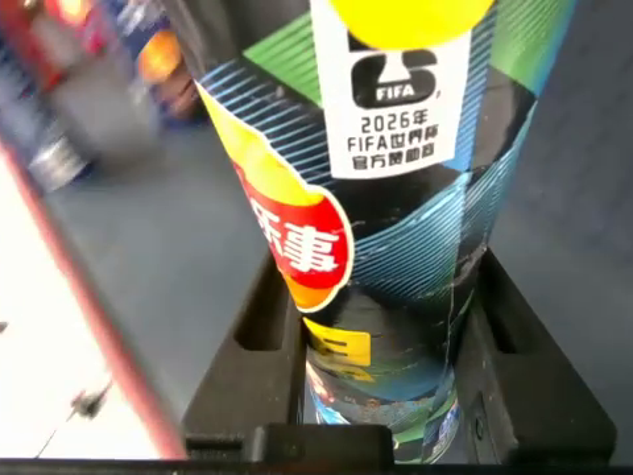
**Question:** Could you tell me how far apart pixel (152, 309) and pixel (572, 261) really are, in cm?
**Answer:** Around 31.1 cm.

**Question:** What is the depth value of pixel (33, 194), in cm?
**Answer:** Around 44.3 cm.

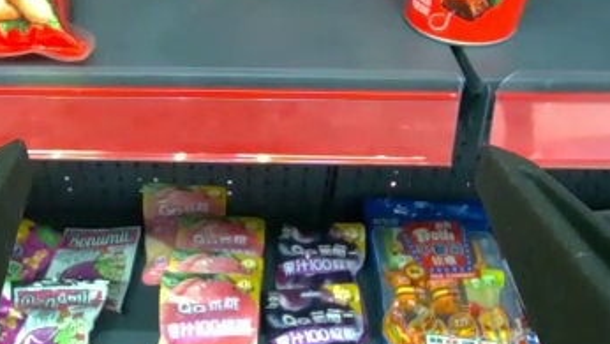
**Question:** Could you tell me how far apart pixel (115, 92) and pixel (478, 244) really are, in cm?
**Answer:** Around 56.6 cm.

**Question:** What is the depth value of pixel (53, 256), in cm?
**Answer:** Around 69.0 cm.

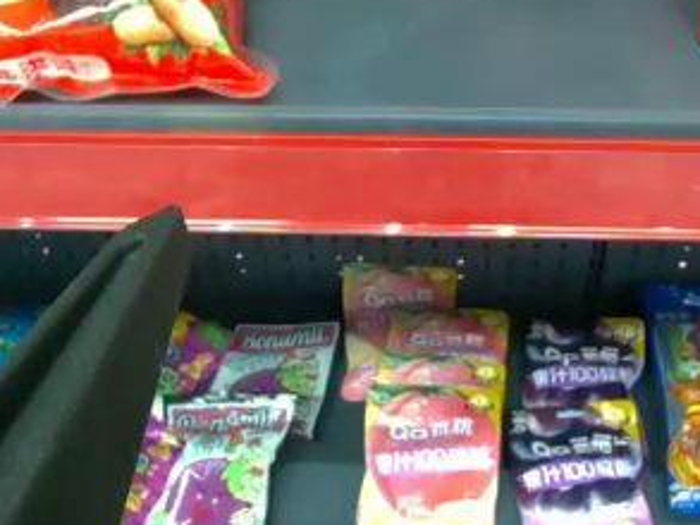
**Question:** Could you tell me how far apart pixel (488, 278) and the packets @ (464, 452) really are, in cm?
**Answer:** Around 19.5 cm.

**Question:** What is the depth value of the packets @ (464, 452), in cm?
**Answer:** Around 62.5 cm.

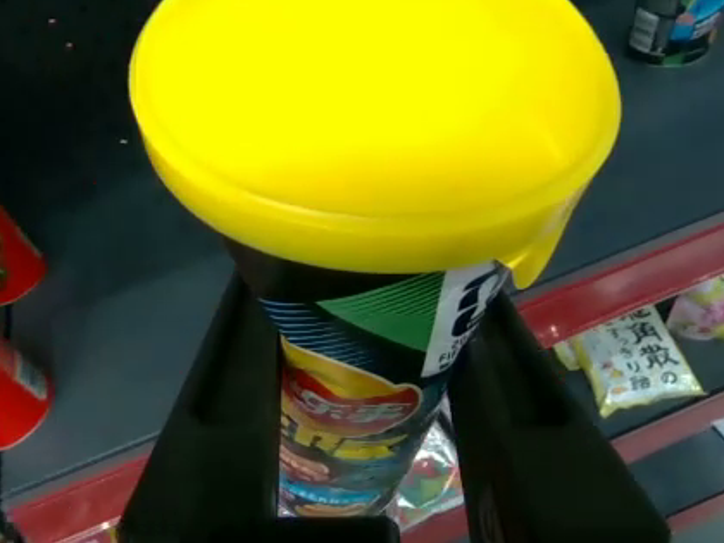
**Question:** Could you tell me how far apart the yellow-lidded chip can @ (378, 112) and pixel (316, 257) really are, in cm?
**Answer:** Around 1.9 cm.

**Question:** What is the depth value of the yellow-lidded chip can @ (378, 112), in cm?
**Answer:** Around 6.7 cm.

